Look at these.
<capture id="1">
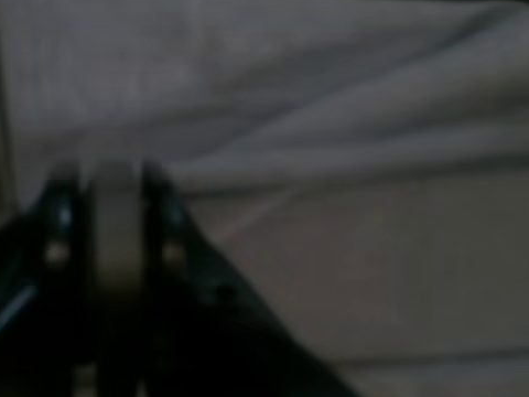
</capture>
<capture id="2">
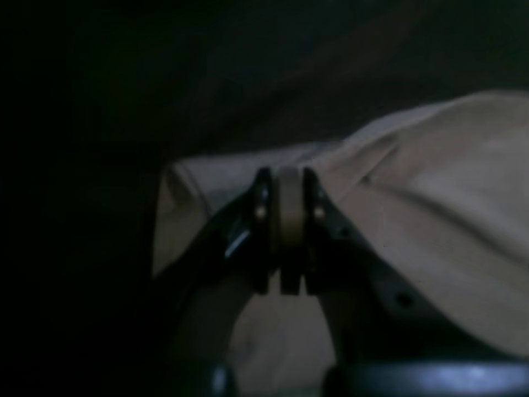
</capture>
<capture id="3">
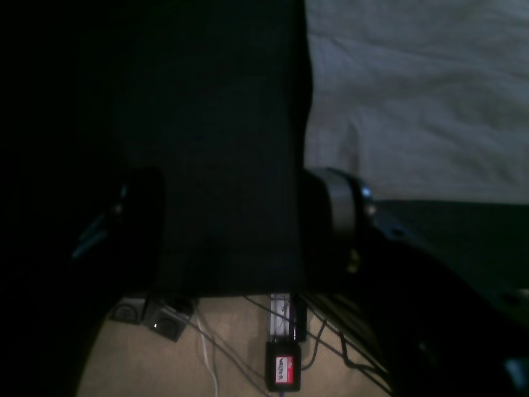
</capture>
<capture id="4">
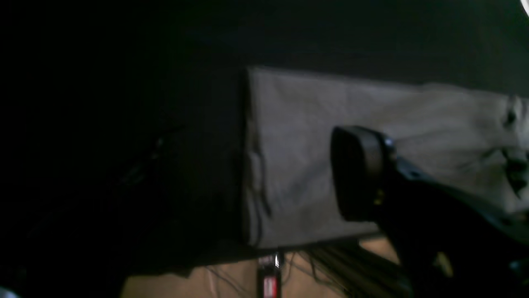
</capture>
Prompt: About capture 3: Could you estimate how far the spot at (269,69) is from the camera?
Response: I'd estimate 19.6 centimetres.

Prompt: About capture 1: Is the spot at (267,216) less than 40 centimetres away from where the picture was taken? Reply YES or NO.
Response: YES

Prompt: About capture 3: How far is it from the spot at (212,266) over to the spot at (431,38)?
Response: approx 21.5 centimetres

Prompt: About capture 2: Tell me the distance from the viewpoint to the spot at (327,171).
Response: 19.0 centimetres, roughly.

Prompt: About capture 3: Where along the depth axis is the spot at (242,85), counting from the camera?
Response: The camera is 19.3 centimetres from the spot at (242,85).

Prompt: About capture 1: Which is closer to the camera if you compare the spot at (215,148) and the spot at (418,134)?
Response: The spot at (215,148) is in front.

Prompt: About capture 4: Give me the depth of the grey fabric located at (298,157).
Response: Maybe 24.6 centimetres.

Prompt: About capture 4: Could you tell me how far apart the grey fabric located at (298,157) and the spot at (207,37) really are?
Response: Best guess: 15.8 centimetres.

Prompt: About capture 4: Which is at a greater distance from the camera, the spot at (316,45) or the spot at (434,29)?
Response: I'd go with the spot at (434,29).

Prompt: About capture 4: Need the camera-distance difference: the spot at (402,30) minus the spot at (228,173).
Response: Something like 8.5 centimetres.

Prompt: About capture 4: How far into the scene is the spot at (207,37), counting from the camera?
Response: I'd say 23.4 centimetres.

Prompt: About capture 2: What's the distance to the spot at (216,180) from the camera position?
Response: The camera is 17.6 centimetres from the spot at (216,180).

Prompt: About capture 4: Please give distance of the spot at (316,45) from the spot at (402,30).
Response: Approximately 14.3 centimetres.

